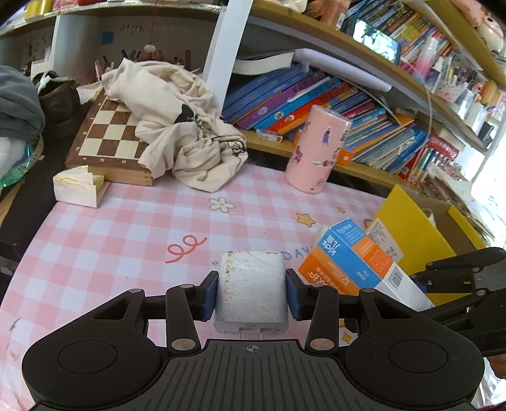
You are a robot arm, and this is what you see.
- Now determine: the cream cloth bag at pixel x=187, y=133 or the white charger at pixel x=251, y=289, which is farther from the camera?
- The cream cloth bag
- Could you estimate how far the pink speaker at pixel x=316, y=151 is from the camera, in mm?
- 413 mm
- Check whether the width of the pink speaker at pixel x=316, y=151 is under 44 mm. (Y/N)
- N
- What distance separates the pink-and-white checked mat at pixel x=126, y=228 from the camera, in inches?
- 10.6 in
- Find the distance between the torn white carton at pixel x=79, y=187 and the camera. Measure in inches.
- 10.0 in
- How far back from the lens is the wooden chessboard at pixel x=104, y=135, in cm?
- 29.7 cm
